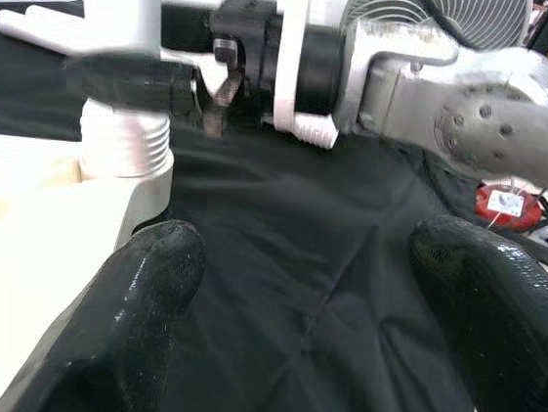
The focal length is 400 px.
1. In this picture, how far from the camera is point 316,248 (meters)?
In camera coordinates, point 316,248 has a depth of 0.309 meters.
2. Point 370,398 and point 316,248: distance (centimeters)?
A string stretched from point 370,398 to point 316,248 would measure 11.8 centimeters.
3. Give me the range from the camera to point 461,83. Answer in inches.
Point 461,83 is at a depth of 6.7 inches.
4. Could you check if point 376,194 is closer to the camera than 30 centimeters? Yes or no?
No.
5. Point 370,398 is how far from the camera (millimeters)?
In camera coordinates, point 370,398 has a depth of 218 millimeters.
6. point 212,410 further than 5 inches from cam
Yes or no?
Yes.
